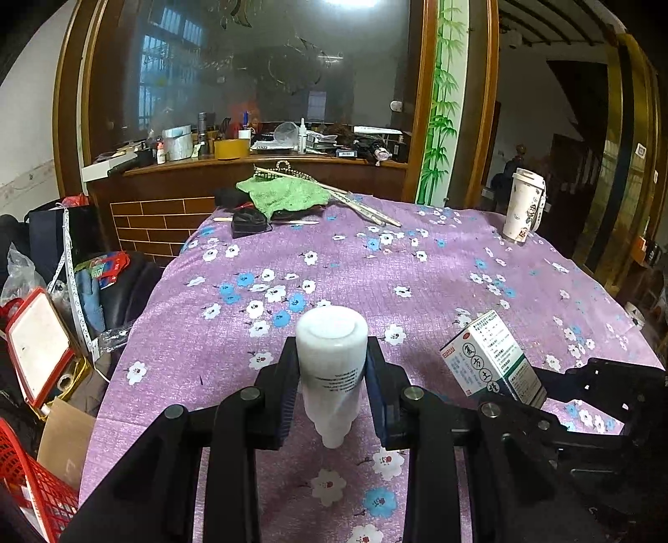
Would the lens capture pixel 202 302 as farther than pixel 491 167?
No

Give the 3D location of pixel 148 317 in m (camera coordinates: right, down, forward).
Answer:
(-0.200, 0.043, 0.224)

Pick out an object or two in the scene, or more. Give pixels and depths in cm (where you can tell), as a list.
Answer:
- cluttered wooden counter (267, 163)
- white printed cup (522, 205): 47.4 cm
- white plastic bottle (332, 368): 9.4 cm
- green cloth (284, 194): 43.9 cm
- purple flowered tablecloth (376, 267): 33.8 cm
- red basket (29, 480)

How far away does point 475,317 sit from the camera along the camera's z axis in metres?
0.278

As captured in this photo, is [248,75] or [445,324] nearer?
[445,324]

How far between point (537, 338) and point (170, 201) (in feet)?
3.141

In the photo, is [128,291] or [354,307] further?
[128,291]

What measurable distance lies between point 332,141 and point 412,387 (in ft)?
2.540

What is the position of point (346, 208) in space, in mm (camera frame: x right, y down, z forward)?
(30, -141, 512)

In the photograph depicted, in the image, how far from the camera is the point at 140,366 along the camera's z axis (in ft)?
0.563

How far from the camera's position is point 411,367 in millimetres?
213

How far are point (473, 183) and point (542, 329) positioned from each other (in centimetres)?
69.7

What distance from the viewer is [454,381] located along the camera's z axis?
0.660 feet

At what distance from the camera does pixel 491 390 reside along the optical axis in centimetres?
12.2

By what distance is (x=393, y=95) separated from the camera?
2.358ft

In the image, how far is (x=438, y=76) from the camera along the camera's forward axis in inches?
26.42

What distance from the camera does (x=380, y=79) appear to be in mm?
683

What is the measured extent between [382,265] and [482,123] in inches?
29.71
